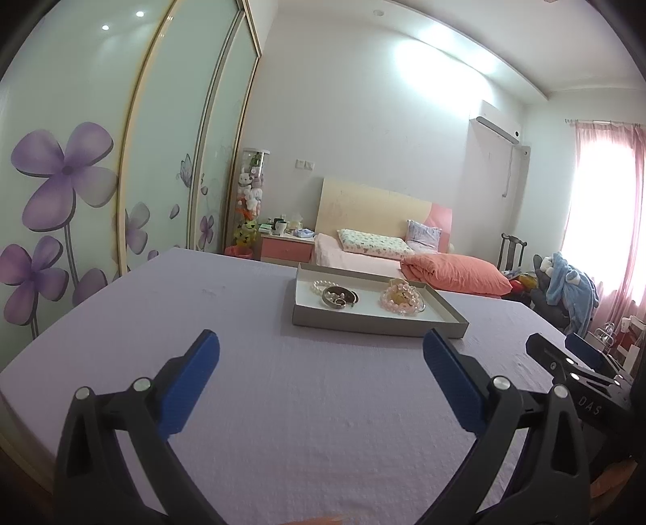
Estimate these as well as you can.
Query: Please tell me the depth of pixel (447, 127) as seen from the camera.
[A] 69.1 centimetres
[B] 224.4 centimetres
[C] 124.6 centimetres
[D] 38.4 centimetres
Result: [B] 224.4 centimetres
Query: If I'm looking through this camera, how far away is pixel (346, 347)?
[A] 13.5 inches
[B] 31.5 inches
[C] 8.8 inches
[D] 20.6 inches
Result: [A] 13.5 inches
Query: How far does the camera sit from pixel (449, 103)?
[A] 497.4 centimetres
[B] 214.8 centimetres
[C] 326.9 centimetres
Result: [B] 214.8 centimetres
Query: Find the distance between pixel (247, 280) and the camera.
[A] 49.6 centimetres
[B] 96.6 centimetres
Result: [A] 49.6 centimetres
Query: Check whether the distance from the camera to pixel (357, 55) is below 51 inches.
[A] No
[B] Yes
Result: [A] No
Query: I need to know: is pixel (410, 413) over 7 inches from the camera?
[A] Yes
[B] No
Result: [A] Yes
